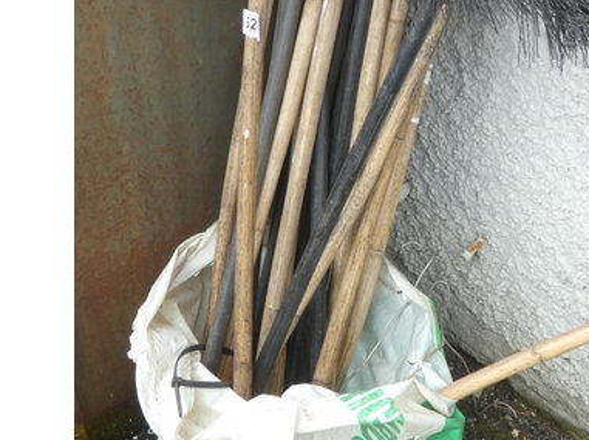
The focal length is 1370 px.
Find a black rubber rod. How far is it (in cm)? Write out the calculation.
Position in the image: (342, 195)
Endpoints: (252, 389), (428, 6)
Span in the image = sqrt((428 - 252)^2 + (389 - 6)^2) = 422 px
Real span ≈ 47.3 cm
Distance = focal length * real span / span in the image = 1370 * 47.3 / 422 = 153.6 cm
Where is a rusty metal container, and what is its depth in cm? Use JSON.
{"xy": [149, 107], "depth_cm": 165.5}
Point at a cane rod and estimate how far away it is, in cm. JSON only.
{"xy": [251, 121], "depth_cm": 151.9}
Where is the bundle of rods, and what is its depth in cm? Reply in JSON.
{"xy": [350, 14], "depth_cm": 158.8}
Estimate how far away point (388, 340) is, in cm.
167.1
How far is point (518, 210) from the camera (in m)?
1.701
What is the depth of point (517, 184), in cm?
168.5
